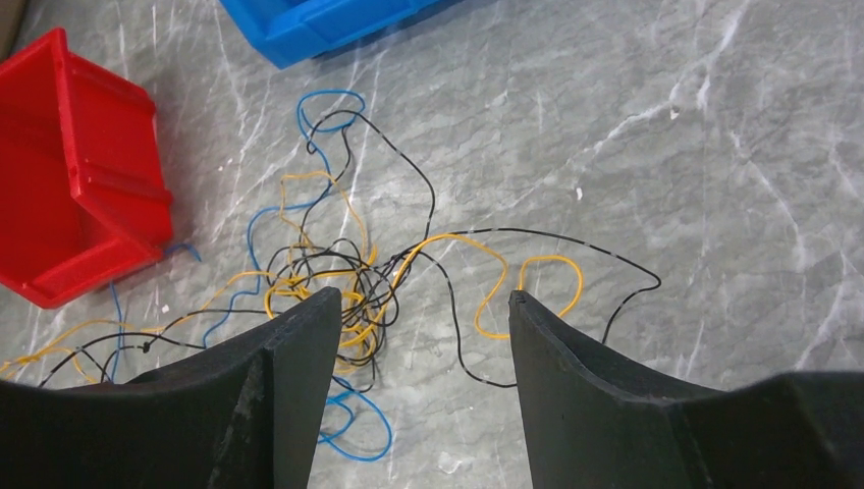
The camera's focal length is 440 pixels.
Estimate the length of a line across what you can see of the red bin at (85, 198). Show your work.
Real span: about 17.7 cm
Edges: (86, 60), (86, 291)
Apparent span = 291 - 60 = 231 px
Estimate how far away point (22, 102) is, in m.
0.363
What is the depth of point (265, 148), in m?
0.350
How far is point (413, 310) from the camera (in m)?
0.293
